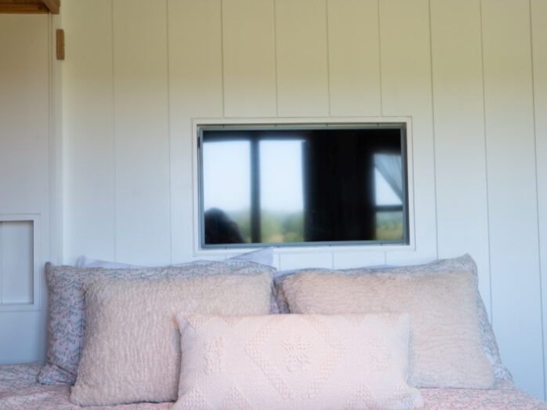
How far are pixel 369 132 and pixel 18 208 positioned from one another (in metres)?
1.25

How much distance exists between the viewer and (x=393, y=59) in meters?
2.47

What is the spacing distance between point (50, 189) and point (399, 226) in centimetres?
123

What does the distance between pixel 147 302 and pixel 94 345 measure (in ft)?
0.60

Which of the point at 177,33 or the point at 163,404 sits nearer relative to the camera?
the point at 163,404

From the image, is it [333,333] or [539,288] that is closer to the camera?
[333,333]

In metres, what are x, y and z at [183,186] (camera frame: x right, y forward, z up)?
(-0.32, 2.37, 0.07)

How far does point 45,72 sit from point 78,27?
0.75ft

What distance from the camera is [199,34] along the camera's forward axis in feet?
7.89

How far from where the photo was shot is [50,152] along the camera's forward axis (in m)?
2.24

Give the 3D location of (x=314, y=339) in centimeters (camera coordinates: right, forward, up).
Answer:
(10, 169, -34)

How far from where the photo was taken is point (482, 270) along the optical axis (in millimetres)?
2461

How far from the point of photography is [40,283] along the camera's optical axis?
2.25 metres

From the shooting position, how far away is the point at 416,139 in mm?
2460

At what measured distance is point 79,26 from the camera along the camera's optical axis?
2.37 meters

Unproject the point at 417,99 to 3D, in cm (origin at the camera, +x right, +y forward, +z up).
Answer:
(53, 247, 39)

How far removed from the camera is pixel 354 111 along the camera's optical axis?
2.44m

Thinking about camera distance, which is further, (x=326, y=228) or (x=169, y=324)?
(x=326, y=228)

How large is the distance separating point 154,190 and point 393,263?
35.2 inches

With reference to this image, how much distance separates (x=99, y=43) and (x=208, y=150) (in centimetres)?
54

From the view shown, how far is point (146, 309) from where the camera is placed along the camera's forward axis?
1856mm
